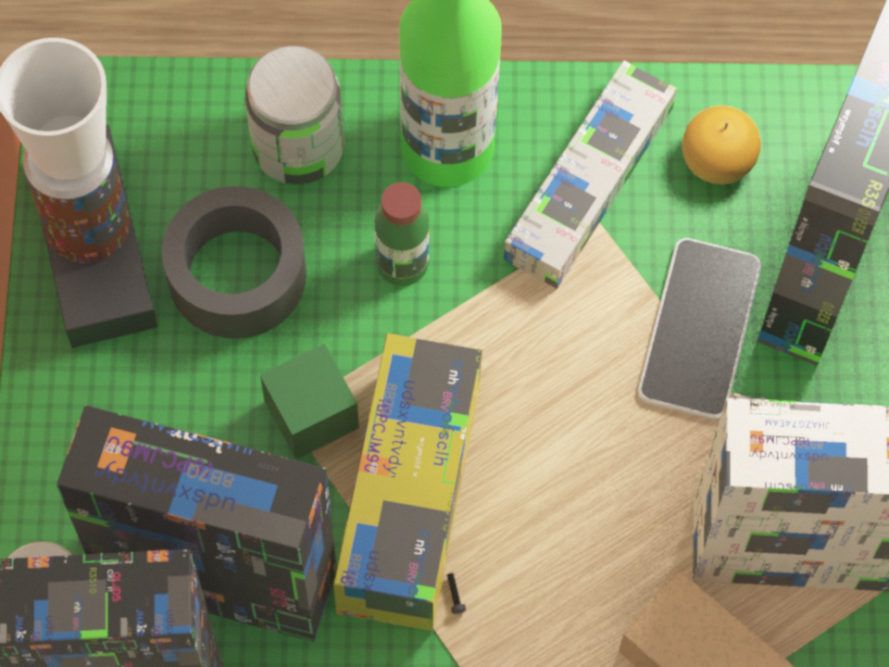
| the surface at (780, 110) observed depth | 1.97 m |
| est. distance the jar at pixel (294, 115) to the phone at pixel (699, 329) | 0.36 m |
| the box at pixel (589, 174) distance from viewpoint | 1.90 m |
| the phone at pixel (699, 329) depth from viewpoint | 1.88 m |
| est. distance the box at pixel (589, 174) to the surface at (657, 115) | 0.08 m |
